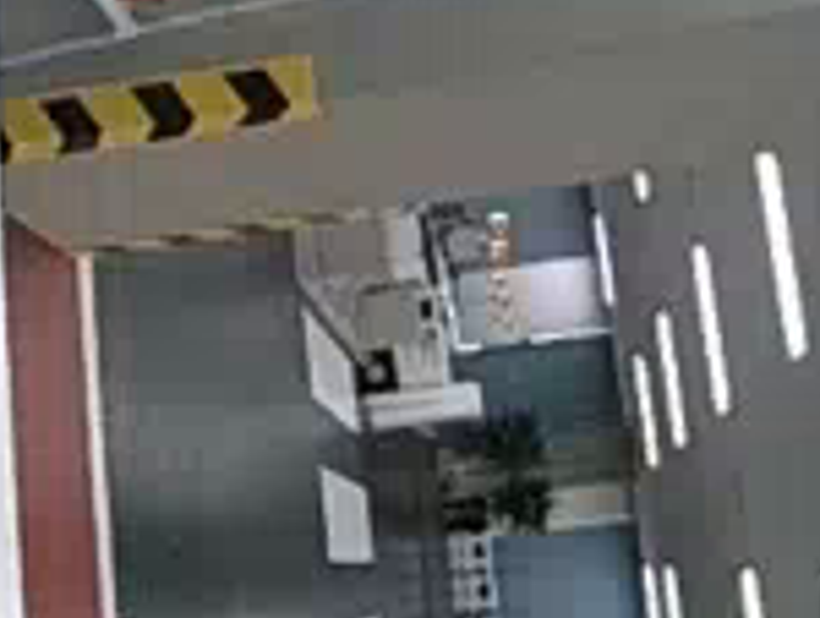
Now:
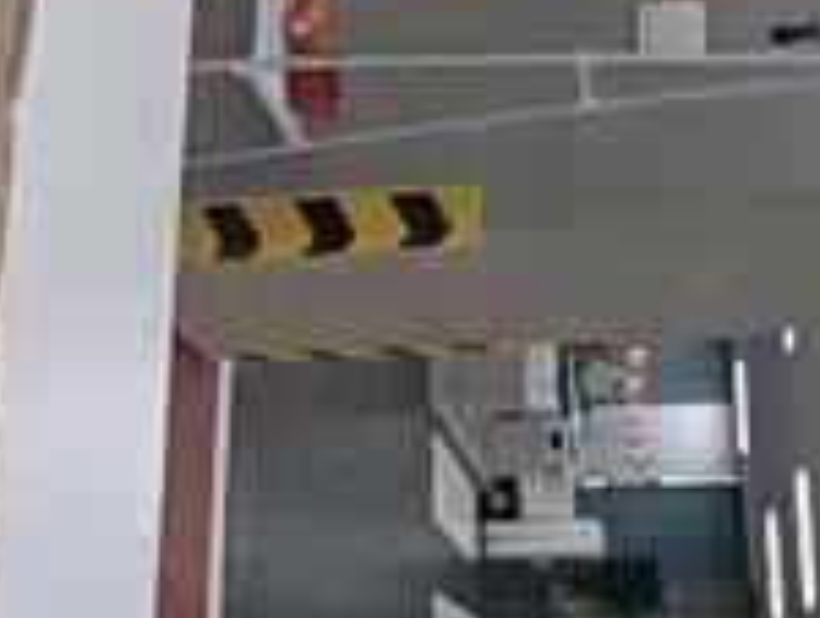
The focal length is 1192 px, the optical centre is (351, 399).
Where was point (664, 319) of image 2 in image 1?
[506, 174]
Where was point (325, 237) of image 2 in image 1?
[165, 122]
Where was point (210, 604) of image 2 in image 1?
[97, 503]
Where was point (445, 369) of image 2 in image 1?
[308, 246]
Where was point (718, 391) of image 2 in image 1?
[580, 246]
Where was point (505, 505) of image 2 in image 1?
[383, 377]
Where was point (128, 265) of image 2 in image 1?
out of view
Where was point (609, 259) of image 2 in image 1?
[445, 120]
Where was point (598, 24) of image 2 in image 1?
out of view
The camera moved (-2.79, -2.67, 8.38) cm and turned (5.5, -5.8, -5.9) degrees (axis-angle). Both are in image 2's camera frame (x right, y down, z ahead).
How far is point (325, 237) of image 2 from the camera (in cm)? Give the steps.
Same point in image 1: (165, 122)
Lens distortion: small
With the camera's turn undone = (165, 122) rotated by (-5.5, 5.8, 5.9) degrees = (312, 231)
Parallax in x = 312 - 325 = -13 px
Pixels from centre = 312 - 351 = -39 px
Depth = (focal length * move right - pixels from centre * move ahead) / parallax = (1192 * (-2.79) - (-39) * 8.38) / (-13) = (-3325.68 - (-326.82)) / (-13) = -2998.86 / (-13) = 230.7 cm
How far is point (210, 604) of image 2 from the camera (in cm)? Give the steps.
Same point in image 1: (97, 503)
Lens distortion: small
With the camera's turn undone = (97, 503) rotated by (-5.5, 5.8, 5.9) degrees = (203, 596)
Parallax in y = 596 - 604 = -8 px, too small to triangulate
Depth by eye: about 312.6 cm
